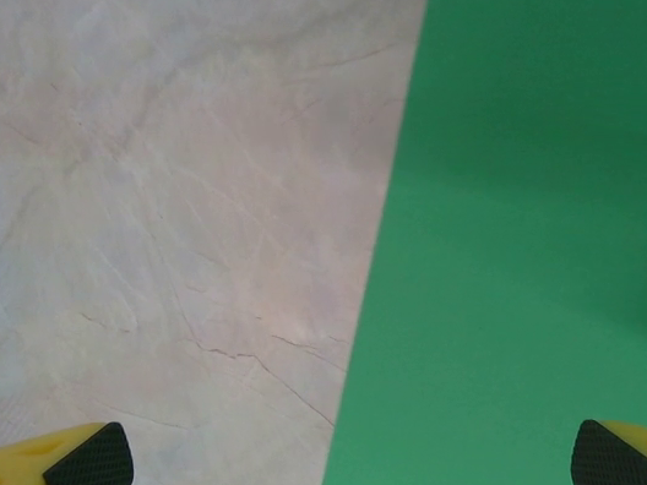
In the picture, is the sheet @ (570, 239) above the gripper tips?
Yes

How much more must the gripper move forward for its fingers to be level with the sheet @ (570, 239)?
About 4.3 centimeters

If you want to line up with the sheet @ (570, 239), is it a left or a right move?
Right

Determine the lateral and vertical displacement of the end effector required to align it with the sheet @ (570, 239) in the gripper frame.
5.5 centimeters right and 2.5 centimeters up

